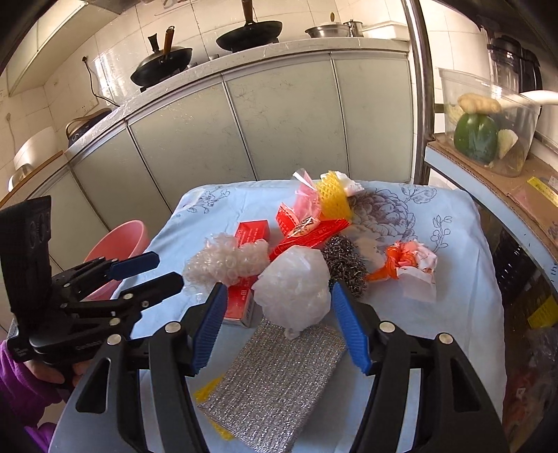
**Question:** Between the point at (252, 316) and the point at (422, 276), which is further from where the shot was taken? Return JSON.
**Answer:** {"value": "point at (252, 316)"}

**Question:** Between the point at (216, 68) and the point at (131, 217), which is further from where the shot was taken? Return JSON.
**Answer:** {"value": "point at (131, 217)"}

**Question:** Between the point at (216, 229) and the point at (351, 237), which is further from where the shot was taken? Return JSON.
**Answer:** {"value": "point at (216, 229)"}

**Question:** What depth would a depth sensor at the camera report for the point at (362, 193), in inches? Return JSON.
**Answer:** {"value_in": 11}

